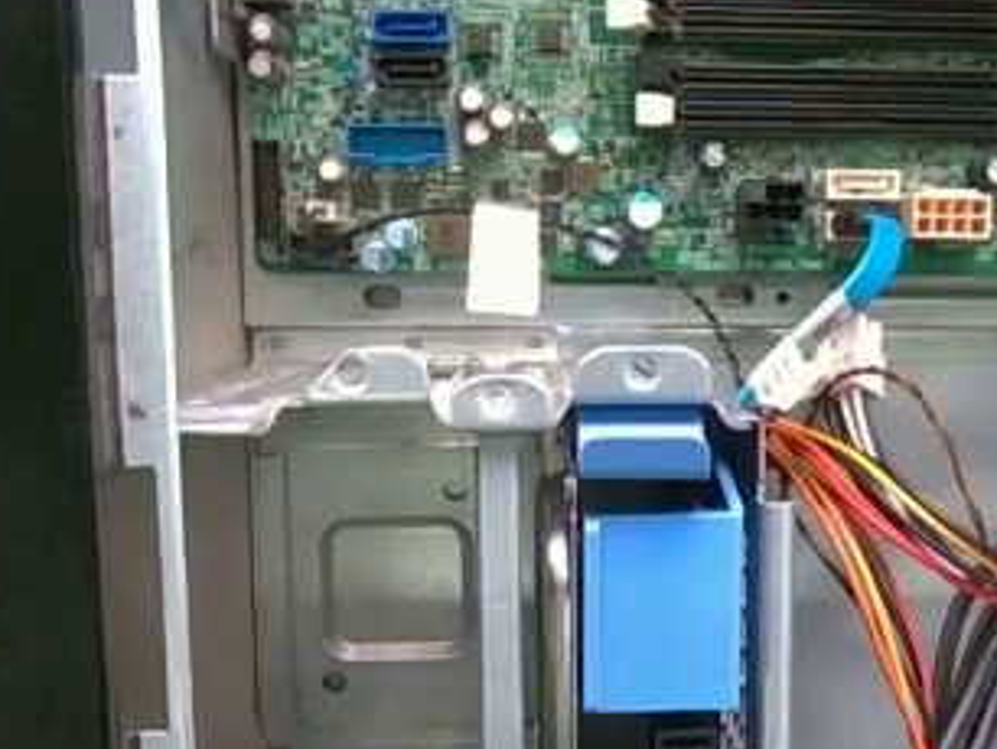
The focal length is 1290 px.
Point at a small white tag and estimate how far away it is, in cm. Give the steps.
Location: (500, 226)
Endpoints: (505, 206), (505, 314)
Size in pixels = 314 − 206 = 108 px
Real size ≈ 2.2 cm
Distance from the camera = focal length × real size / size in pixels = 1290 × 2.2 / 108 = 26.3 cm
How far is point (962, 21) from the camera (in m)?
0.302
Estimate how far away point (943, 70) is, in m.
0.305
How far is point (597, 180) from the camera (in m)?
0.302
